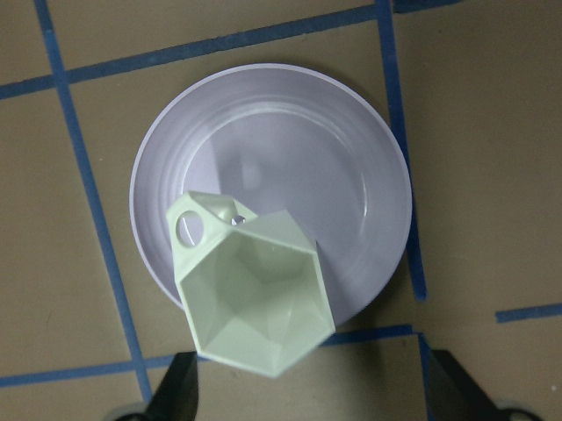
The spot at pixel 307,378 vs the spot at pixel 384,253: is the first one nearer the camera? (Y/N)
N.

Please tell me whether the spot at pixel 296,81 or the spot at pixel 77,338 is farther from the camera.
The spot at pixel 77,338.

What is the distance between the camera and the spot at pixel 170,251? No need to be exact. Say it as you would aloud.
Thirty-two centimetres.

Pick the nearer of the spot at pixel 363,395 and the spot at pixel 535,104.
The spot at pixel 535,104.

